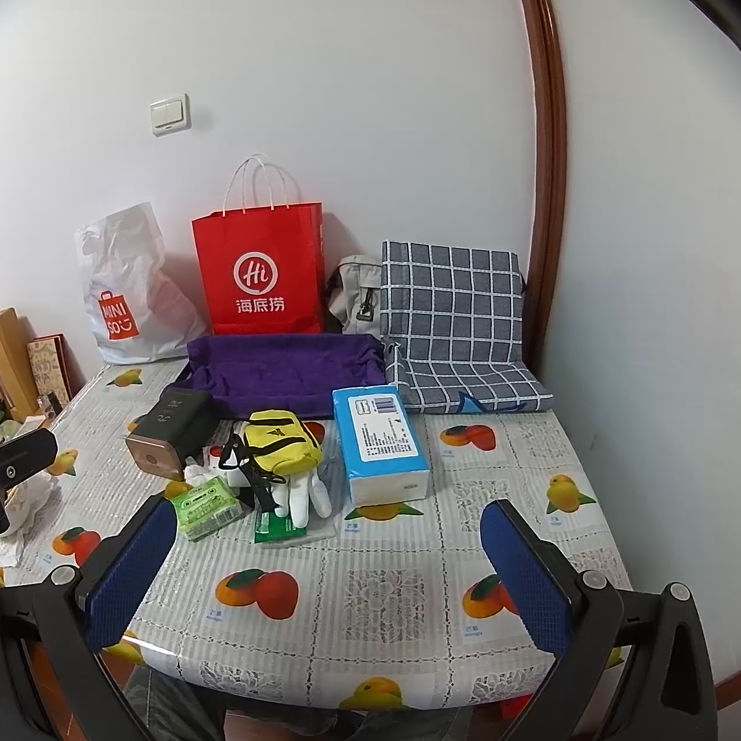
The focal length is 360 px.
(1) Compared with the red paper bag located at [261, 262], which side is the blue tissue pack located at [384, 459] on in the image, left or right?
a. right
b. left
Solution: a.
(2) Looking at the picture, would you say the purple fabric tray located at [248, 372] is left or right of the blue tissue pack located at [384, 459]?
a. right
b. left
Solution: b.
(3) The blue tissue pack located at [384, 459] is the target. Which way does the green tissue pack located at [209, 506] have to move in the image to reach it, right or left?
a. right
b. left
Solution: a.
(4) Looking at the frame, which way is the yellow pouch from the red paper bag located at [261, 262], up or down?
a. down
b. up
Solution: a.
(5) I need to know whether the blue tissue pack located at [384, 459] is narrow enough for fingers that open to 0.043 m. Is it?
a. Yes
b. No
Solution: b.
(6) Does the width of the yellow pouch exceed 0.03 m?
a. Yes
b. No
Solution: a.
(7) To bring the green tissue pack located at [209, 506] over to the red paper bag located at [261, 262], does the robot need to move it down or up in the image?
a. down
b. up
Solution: b.
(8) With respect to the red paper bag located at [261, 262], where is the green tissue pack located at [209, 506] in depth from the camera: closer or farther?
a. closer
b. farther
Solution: a.
